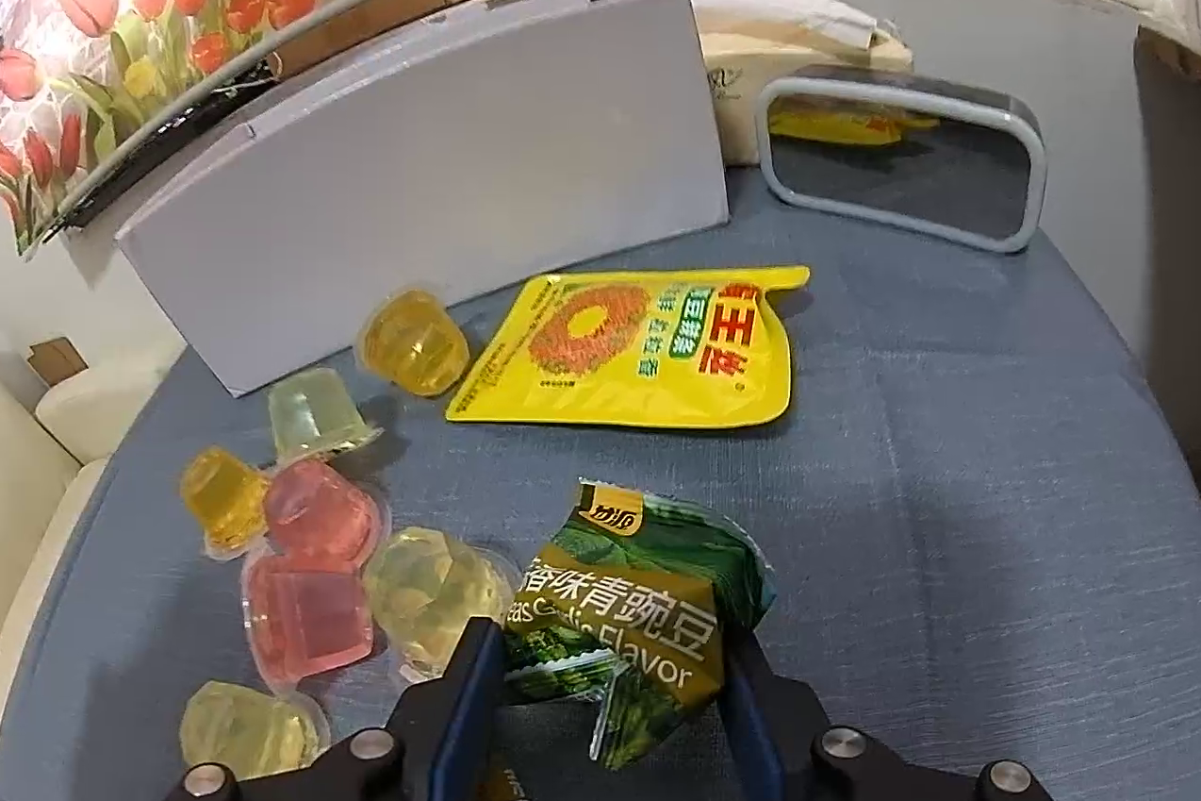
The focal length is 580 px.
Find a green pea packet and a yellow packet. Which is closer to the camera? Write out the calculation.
Green pea packet: pixel (620, 613), depth ≈ 10.5 cm
Yellow packet: pixel (647, 349), depth ≈ 18.8 cm
Compare the depths: 10.5 < 18.8
Answer: green pea packet
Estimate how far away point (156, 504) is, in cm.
24.2
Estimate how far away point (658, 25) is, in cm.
17.9
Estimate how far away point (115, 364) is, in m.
0.746
